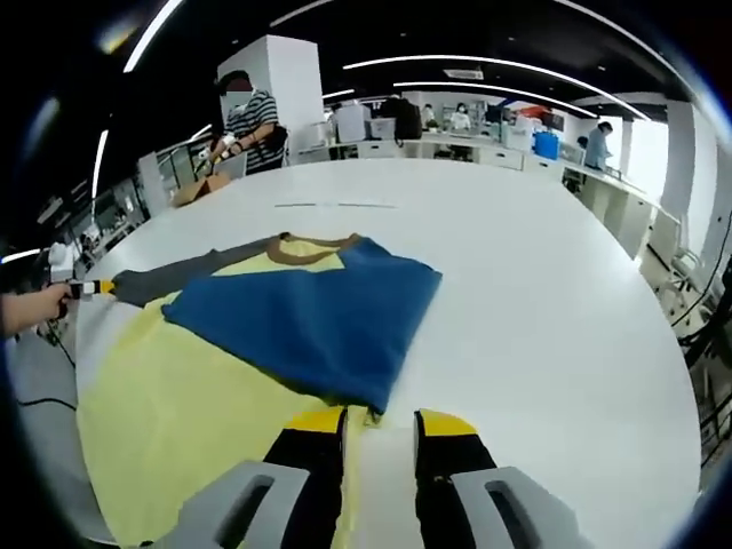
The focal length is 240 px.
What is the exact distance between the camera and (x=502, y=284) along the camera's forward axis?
0.210 m

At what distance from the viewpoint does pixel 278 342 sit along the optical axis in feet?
0.582

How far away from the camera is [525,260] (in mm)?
240

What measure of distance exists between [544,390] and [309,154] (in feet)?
10.286

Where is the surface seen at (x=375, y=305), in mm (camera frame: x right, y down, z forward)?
(0, 8, 197)

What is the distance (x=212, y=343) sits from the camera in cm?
18.3

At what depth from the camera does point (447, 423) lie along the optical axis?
8.6 centimetres

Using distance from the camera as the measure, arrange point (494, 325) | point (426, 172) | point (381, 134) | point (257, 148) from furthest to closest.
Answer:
point (381, 134)
point (257, 148)
point (426, 172)
point (494, 325)

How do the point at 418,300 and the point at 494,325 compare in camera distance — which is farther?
the point at 418,300

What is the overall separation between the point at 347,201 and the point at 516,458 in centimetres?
46.2

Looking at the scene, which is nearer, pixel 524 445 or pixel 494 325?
pixel 524 445

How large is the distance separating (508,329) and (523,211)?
0.326 metres

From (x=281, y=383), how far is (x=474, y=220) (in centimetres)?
33.3

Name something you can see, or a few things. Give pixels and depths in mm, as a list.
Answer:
- brown collar [315,243]: 309 mm
- thin strip [337,206]: 429 mm
- white table [549,309]: 173 mm
- yellow shirt [183,399]: 134 mm

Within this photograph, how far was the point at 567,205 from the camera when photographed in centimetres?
42.1

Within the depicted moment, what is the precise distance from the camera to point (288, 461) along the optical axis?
6.1cm

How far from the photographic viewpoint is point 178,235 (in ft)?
1.626

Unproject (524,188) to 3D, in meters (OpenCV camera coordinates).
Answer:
(0.397, -0.288, 0.512)
